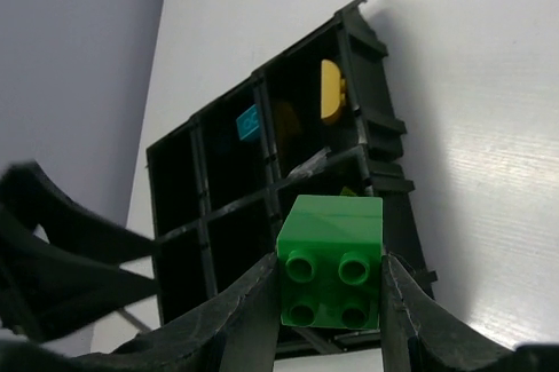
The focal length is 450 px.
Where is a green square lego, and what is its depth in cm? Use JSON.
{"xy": [331, 236], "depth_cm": 15.0}
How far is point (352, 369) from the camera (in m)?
0.483
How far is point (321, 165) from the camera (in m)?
0.409
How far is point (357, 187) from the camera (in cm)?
46.1
